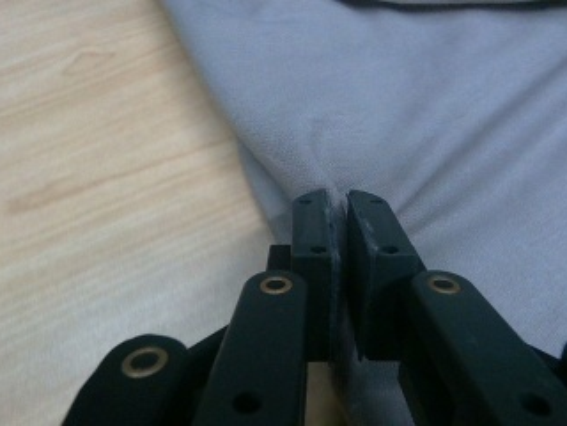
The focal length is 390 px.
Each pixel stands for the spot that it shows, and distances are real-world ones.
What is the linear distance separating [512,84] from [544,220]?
0.062 metres

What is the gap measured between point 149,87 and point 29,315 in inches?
3.56

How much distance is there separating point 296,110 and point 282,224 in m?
0.044

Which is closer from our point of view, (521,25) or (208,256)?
(208,256)

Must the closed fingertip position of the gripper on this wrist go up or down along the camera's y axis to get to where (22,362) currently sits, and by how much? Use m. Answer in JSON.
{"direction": "down", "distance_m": 0.032}

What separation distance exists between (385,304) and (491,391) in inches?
1.19

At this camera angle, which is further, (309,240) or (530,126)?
(530,126)

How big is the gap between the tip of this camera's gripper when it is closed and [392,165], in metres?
0.028

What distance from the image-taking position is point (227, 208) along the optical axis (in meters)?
0.125

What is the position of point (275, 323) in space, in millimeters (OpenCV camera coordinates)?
(-1, 18, 62)

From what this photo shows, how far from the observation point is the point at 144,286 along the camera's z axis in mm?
113

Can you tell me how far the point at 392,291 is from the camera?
0.076 metres

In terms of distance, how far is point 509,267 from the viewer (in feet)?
0.310

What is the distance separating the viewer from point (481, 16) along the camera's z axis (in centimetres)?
16.0

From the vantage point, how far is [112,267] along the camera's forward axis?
0.117 metres

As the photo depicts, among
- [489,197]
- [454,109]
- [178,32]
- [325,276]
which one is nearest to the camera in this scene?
[325,276]

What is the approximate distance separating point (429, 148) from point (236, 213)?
6.4 centimetres

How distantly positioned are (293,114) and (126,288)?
7.4cm

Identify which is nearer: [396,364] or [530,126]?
[396,364]

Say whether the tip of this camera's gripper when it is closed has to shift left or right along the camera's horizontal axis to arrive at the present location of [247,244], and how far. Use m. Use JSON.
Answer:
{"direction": "left", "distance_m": 0.026}

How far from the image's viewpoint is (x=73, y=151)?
13.9 centimetres

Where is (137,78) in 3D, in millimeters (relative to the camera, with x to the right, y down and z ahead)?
(-58, -53, 156)

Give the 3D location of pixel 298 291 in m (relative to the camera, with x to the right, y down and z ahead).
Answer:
(0.003, 0.014, 0.069)

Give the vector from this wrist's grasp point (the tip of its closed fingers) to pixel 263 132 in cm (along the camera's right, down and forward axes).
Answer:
(-2.1, -3.3, 0.7)

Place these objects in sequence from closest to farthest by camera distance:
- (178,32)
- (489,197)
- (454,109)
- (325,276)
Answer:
(325,276), (489,197), (454,109), (178,32)

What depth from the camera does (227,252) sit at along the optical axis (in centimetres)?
11.7

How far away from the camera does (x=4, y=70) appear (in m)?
0.163
